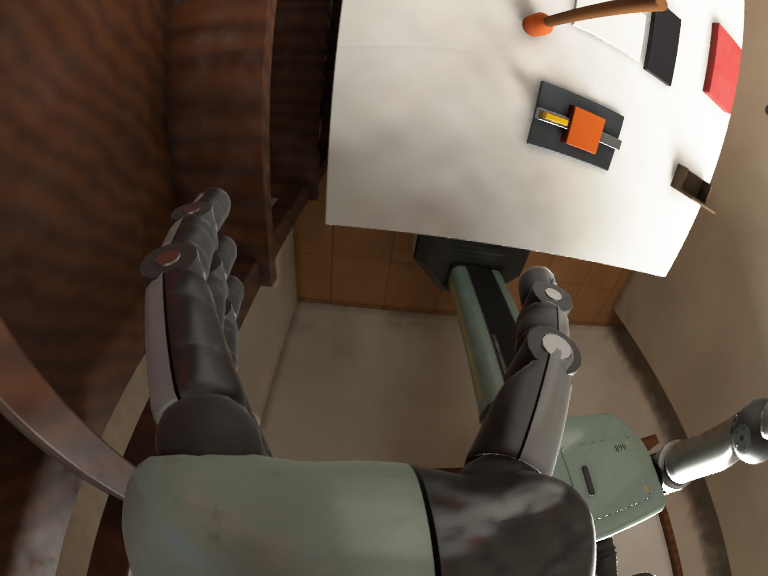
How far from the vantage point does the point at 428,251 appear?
125.3 cm

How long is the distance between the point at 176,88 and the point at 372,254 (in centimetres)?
130.3

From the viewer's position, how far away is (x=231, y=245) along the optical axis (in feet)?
0.413

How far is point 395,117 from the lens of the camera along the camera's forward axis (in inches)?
16.24

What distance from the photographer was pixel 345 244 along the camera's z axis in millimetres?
1515

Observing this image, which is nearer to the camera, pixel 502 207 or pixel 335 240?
pixel 502 207

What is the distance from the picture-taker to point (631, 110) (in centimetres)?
36.1

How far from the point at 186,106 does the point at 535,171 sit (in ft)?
1.735

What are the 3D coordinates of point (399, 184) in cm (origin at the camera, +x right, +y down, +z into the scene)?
(2.5, -16.7, 47.9)

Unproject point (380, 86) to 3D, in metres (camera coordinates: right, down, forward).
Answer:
(-0.005, -0.292, 0.383)

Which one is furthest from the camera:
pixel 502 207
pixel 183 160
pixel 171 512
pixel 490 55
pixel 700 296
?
pixel 700 296

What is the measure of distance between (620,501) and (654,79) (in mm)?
758

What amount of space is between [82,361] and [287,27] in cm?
68.8

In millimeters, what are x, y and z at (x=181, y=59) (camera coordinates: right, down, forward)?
(-243, -274, 242)

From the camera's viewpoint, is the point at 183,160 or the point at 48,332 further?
the point at 183,160

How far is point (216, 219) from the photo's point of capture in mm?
102

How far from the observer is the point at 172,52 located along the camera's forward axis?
0.234 meters

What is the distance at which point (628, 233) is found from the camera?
0.512 metres

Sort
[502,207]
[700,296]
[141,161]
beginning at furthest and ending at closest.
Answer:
[700,296], [502,207], [141,161]

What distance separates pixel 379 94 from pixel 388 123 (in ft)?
0.155

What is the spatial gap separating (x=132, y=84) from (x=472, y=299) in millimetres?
1093

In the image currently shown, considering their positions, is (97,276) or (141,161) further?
(141,161)

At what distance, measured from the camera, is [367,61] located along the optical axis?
36.0 cm
